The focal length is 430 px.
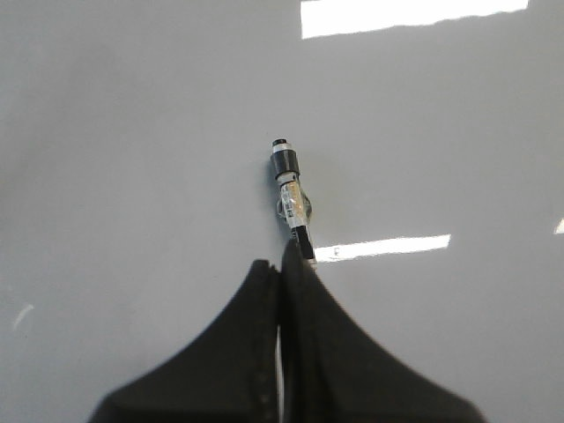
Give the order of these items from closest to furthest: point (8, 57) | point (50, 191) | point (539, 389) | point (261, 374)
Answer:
point (261, 374) → point (539, 389) → point (50, 191) → point (8, 57)

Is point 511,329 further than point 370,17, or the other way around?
point 370,17

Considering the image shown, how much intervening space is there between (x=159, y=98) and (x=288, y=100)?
12.3 cm

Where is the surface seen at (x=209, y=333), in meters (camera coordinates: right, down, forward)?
(-0.014, 0.027, 0.081)

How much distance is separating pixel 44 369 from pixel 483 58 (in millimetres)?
477

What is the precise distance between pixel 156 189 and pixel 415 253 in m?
0.236

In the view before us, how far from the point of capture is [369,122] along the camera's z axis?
404mm

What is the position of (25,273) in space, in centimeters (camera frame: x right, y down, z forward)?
(-22.0, 7.0, 37.3)

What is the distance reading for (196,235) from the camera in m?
0.380

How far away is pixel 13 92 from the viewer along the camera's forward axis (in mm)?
412

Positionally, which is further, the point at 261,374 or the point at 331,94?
the point at 331,94

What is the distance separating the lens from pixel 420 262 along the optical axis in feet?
1.225

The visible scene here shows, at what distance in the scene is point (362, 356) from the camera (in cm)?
7.4

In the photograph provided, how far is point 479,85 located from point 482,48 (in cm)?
3.8

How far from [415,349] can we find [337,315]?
0.994 feet

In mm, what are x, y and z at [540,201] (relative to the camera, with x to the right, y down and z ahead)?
(228, 8, 385)

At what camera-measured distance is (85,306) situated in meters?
0.366

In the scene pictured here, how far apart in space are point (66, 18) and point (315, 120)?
26.7 cm

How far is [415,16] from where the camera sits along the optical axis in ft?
1.407

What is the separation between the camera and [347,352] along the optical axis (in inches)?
2.93

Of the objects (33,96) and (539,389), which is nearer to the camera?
(539,389)

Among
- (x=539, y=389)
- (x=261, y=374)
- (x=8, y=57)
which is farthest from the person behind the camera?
(x=8, y=57)

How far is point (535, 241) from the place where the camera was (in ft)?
1.237
